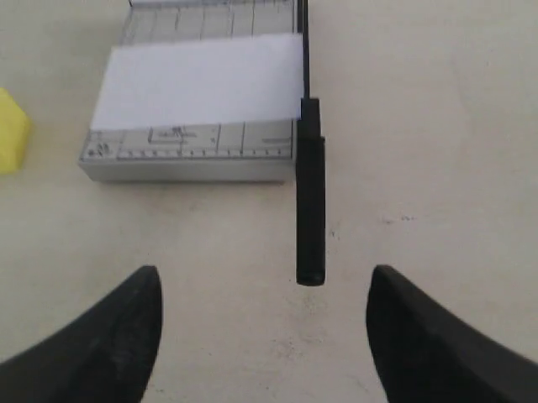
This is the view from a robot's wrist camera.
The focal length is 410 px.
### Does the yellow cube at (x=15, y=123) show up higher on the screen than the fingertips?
yes

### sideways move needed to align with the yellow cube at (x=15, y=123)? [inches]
left: 9.1 in

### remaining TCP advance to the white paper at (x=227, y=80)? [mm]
279 mm

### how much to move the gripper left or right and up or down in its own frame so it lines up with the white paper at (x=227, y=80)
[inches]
left: 1.3 in / up: 1.2 in

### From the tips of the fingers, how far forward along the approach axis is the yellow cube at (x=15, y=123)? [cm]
28.5 cm

